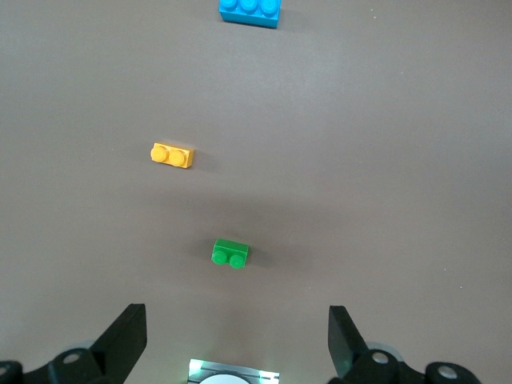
1. When packing items in order from the camera's right side to its left side, would the gripper be packed after the green brick at (230, 253)?
no
2. Is a rightward sweep from the image centre the one that risks meeting the yellow block at (172, 156)?
no
